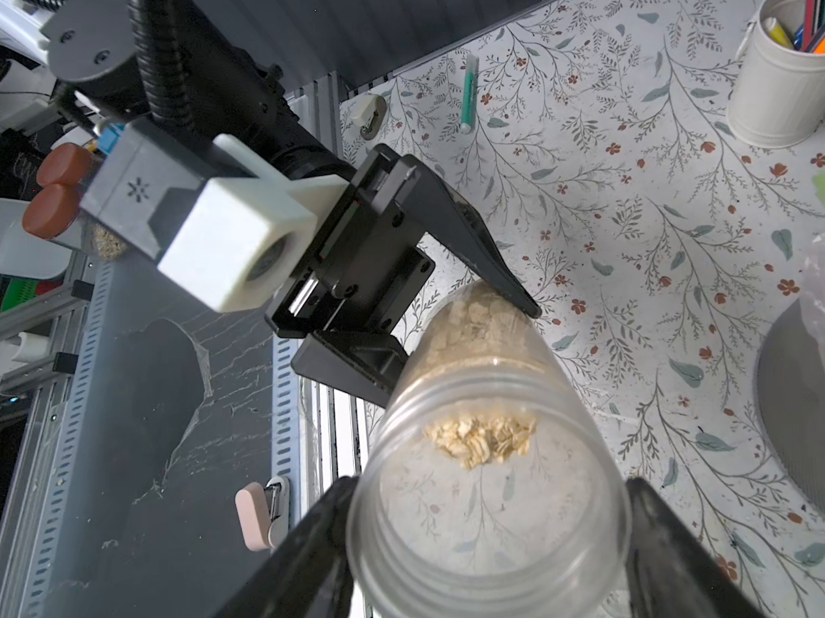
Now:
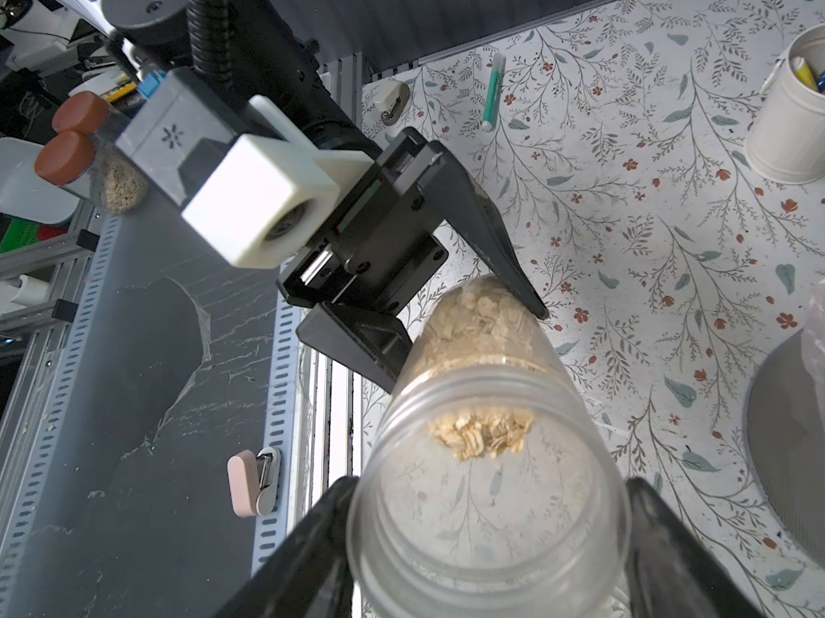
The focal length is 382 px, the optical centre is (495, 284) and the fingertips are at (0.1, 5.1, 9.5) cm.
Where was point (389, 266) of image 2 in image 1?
[377, 285]
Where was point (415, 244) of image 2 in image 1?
[400, 260]
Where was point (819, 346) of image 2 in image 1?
[819, 307]
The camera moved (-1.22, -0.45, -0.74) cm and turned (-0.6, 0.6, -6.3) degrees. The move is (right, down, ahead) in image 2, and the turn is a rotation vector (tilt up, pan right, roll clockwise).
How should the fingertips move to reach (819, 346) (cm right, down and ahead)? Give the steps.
Match in image 1: (819, 307)
Lens distortion: small
Corrected for the turn = (819, 307) rotated by (0.6, -0.6, 6.3) degrees = (808, 338)
Parallax in x = 808 - 819 = -11 px
Pixels from centre = 808 - 495 = 313 px
Depth = (focal length * move right - pixels from centre * move ahead) / parallax = (382 * (-1.22) - 313 * (-0.74)) / (-11) = (-466.04 - (-231.62)) / (-11) = -234.42 / (-11) = 21.3 cm
Right of the camera: about 18.2 cm
Down from the camera: about 3.3 cm
From the fingertips = (right, down, depth) - fingertips = (18.2, 3.3, 21.3) - (0.1, 5.1, 9.5) = (18.1, -1.8, 11.8) cm
Between the fingers? no
